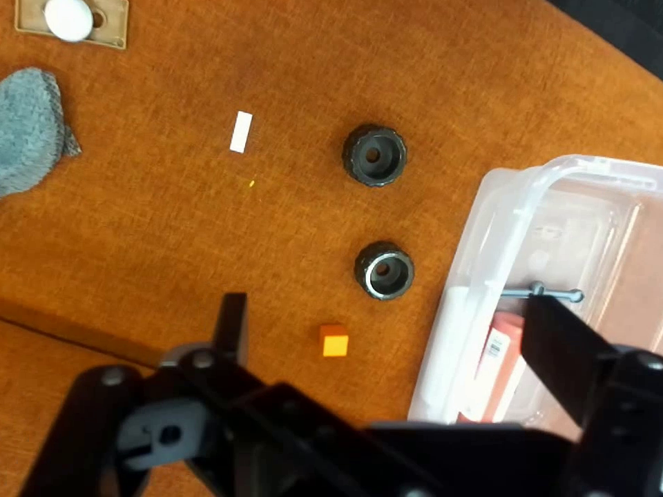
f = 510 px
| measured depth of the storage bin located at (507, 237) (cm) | 44 |
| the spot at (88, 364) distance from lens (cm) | 48 |
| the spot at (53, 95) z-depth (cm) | 41 |
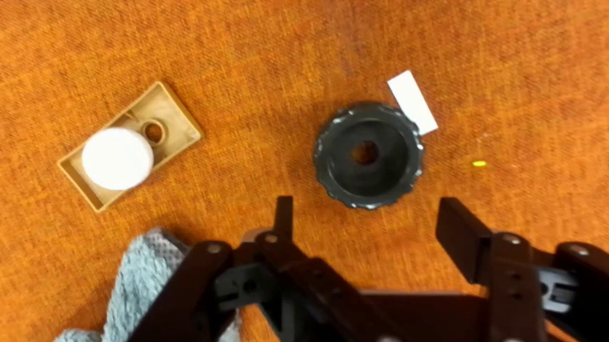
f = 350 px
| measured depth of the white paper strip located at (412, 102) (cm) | 21 |
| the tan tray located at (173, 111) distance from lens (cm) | 22 |
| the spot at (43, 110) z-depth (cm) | 23 |
